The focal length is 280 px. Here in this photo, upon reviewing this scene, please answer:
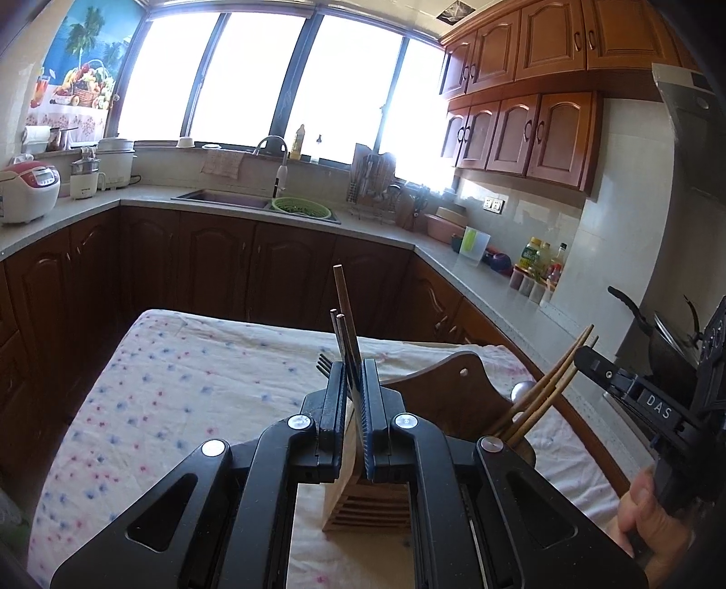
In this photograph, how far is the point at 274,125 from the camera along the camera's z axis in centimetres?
152.1

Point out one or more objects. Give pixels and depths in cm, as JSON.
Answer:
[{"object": "wooden holder", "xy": [370, 503], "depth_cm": 15.8}, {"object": "cloth-covered desk", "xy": [182, 381], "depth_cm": 30.7}]

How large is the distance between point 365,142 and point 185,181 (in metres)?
1.195

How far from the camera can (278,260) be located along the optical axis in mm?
1192

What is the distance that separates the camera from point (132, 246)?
3.341 feet

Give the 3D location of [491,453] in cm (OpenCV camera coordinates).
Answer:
(3.9, 4.2, 6.0)

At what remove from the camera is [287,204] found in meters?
1.327

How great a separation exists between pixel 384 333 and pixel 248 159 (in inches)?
49.47

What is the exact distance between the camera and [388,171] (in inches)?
56.83

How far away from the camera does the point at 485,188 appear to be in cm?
157.0

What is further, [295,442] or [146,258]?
[146,258]

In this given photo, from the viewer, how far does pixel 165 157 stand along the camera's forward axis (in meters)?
1.323

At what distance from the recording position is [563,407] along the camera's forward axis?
1.387ft

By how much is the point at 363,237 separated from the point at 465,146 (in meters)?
0.849

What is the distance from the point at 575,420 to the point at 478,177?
161.2 centimetres

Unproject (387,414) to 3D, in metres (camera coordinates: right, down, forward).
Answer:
(0.012, 0.038, 0.085)

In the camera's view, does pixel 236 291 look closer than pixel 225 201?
Yes

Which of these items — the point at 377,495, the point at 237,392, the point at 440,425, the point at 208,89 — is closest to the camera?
the point at 377,495
